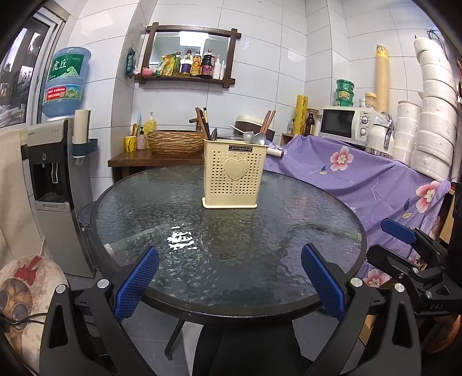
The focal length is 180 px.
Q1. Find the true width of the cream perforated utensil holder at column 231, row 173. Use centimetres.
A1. About 13.2 cm.

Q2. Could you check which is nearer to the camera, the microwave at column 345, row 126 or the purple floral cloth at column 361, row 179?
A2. The purple floral cloth.

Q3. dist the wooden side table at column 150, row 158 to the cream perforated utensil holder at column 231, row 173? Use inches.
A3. About 27.0 in.

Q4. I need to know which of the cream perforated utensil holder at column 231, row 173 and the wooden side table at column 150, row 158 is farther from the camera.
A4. The wooden side table.

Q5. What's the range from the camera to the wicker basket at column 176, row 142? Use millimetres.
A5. About 903 mm.

